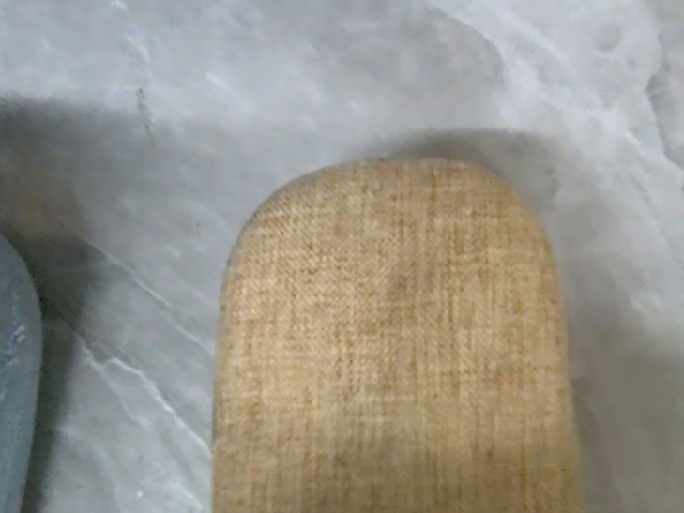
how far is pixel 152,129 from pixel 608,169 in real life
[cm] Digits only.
10.3
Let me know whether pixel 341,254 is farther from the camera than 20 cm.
No
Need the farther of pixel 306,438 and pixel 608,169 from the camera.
pixel 608,169
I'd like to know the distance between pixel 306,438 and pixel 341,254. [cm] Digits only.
2.6
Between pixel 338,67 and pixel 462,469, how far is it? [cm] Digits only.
9.0
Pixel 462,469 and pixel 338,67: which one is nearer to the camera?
pixel 462,469
